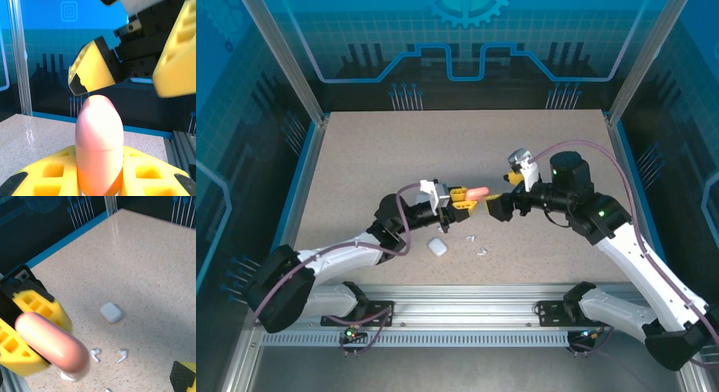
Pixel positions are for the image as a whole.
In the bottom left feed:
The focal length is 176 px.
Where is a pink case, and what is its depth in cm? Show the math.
Location: (51, 341)
Opposite edges: (18, 316), (85, 366)
Size in the image = √((85 - 18)² + (366 - 316)²) = 84 px
True size ≈ 5.6 cm
Distance from the camera = focal length · true size / size in the image = 176 · 5.6 / 84 = 11.7 cm
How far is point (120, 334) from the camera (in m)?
0.437
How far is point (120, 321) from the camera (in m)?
0.458
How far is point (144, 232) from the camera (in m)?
0.659
